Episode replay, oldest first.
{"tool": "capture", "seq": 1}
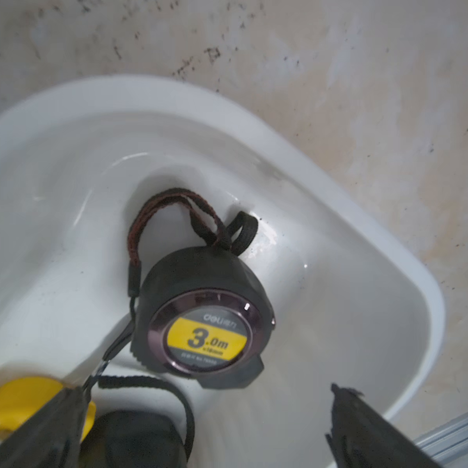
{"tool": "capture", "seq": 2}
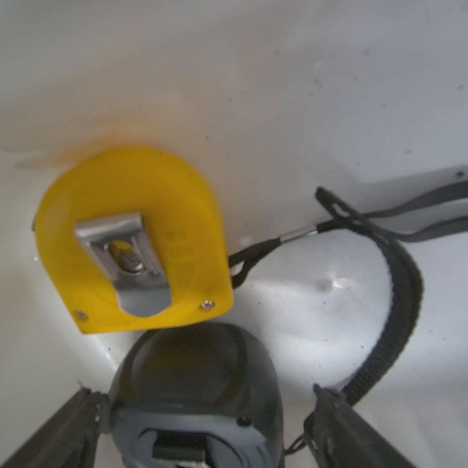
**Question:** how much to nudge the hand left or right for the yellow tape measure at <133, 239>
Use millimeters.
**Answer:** 16 millimeters to the left

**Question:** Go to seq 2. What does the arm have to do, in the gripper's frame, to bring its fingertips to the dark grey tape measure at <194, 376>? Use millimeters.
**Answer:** 1 millimeter to the left / 11 millimeters up / 1 millimeter back

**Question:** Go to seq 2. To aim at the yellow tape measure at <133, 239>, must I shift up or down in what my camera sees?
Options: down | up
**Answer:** up

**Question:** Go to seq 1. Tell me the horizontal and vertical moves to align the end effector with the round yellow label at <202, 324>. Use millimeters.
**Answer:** 2 millimeters to the right / 16 millimeters up

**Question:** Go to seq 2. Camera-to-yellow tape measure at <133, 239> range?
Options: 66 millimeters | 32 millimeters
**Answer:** 66 millimeters

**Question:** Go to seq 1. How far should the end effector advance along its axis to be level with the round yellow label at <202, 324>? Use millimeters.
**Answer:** 17 millimeters

